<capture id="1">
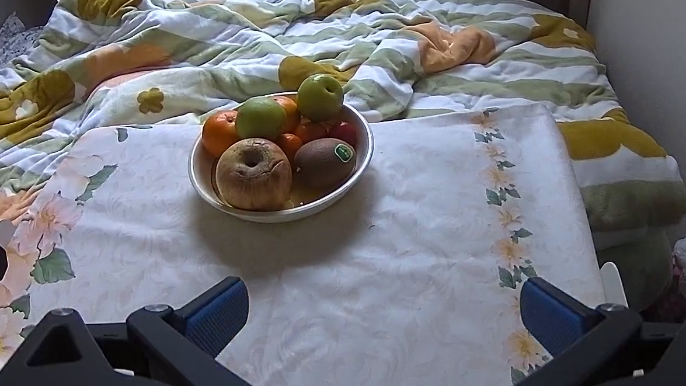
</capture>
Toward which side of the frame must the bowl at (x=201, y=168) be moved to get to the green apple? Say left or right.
Right.

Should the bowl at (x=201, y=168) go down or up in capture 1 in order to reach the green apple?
Up.

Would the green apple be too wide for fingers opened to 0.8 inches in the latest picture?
Yes.

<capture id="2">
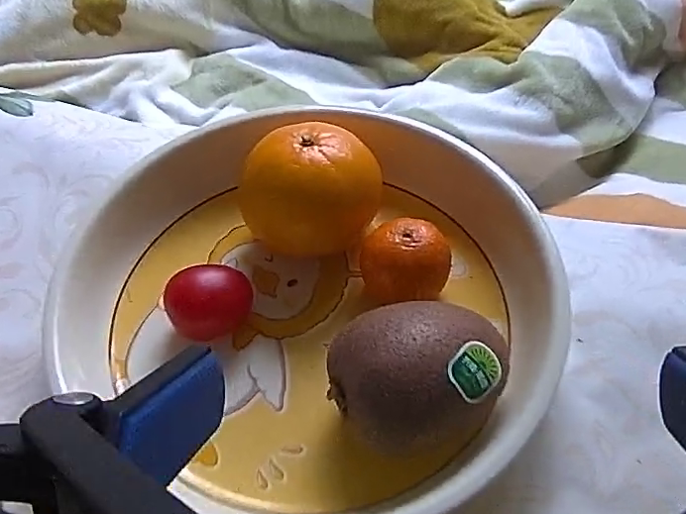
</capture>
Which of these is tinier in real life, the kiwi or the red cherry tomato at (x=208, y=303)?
The red cherry tomato.

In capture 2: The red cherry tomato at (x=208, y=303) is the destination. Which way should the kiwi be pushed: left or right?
Left.

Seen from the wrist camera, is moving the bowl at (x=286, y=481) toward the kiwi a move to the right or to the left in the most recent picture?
Right.

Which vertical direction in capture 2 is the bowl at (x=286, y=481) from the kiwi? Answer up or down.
Down.

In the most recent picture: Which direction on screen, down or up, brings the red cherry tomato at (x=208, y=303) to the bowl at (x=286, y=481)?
Down.

